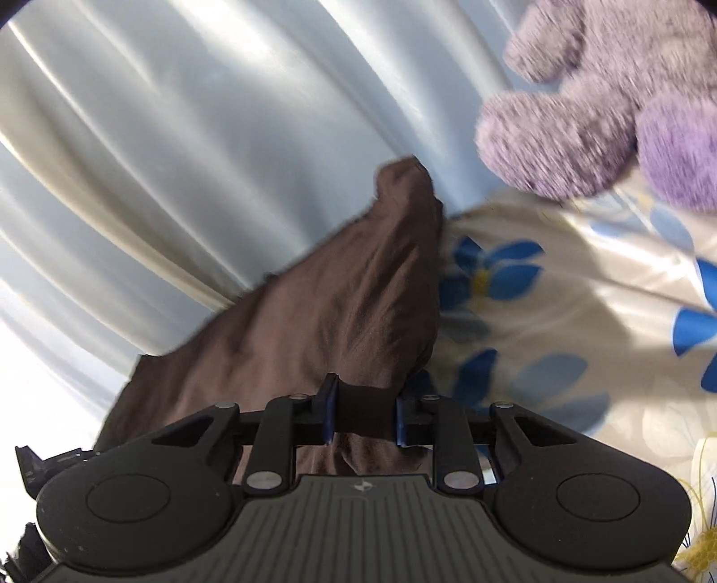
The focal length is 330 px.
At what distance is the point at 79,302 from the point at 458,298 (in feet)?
2.191

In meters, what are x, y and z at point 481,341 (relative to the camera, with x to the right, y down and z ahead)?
(0.071, 0.019, 0.199)

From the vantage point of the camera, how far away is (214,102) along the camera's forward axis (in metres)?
0.312

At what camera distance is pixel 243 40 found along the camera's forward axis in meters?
0.261

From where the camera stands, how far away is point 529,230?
0.217 m

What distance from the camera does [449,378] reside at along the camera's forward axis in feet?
0.651

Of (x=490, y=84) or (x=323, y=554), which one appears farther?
(x=490, y=84)

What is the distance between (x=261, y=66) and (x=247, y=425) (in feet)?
1.246

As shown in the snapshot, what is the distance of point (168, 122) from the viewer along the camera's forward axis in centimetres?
31.7

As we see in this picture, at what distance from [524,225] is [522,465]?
0.208 m

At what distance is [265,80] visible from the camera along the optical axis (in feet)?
0.994

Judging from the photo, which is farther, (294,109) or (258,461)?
(294,109)

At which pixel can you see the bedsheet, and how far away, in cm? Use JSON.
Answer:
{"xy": [560, 278], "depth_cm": 17.9}

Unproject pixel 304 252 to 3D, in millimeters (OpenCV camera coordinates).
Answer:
(-93, -88, 488)

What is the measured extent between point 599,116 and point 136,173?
20.42 inches

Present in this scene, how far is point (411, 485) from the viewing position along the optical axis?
0.056 m

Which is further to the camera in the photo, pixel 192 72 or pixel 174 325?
pixel 174 325

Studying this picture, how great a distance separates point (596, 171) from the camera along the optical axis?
168 millimetres

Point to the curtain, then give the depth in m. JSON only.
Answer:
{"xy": [157, 135], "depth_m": 0.326}
